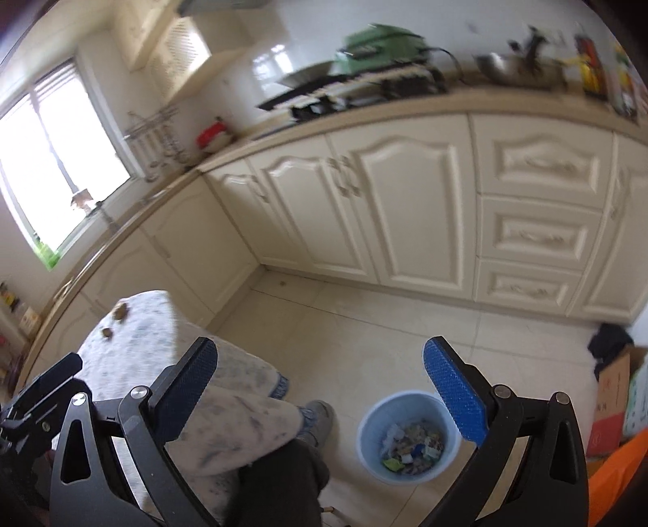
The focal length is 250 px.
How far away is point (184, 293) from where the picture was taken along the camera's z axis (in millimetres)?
1182

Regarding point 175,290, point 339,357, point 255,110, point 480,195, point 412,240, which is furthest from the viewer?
point 255,110

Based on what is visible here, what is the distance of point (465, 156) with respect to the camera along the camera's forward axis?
0.499 metres

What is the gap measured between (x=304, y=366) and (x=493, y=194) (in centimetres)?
93.3

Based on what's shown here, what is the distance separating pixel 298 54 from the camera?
0.958 m

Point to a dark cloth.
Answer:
[610,343]

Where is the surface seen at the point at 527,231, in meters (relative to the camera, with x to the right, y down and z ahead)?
(0.588, -0.099, 0.518)

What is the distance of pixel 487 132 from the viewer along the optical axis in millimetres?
417

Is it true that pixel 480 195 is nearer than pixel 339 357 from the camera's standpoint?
Yes

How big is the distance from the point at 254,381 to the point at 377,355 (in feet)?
2.001

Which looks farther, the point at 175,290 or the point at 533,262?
the point at 175,290

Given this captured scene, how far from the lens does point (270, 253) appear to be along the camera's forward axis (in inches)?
54.86

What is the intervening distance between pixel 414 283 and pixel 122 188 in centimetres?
188.5

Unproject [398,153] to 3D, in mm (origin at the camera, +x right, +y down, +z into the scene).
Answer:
(214, -303, 598)

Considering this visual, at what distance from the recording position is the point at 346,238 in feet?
3.207

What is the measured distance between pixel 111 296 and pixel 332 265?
1080 millimetres

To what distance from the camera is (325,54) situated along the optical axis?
90.3cm

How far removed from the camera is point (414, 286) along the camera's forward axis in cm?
95.8
